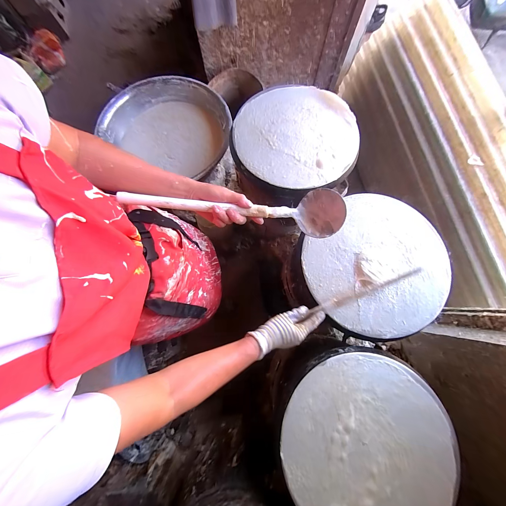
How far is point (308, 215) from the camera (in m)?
0.38
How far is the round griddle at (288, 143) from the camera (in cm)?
65.4
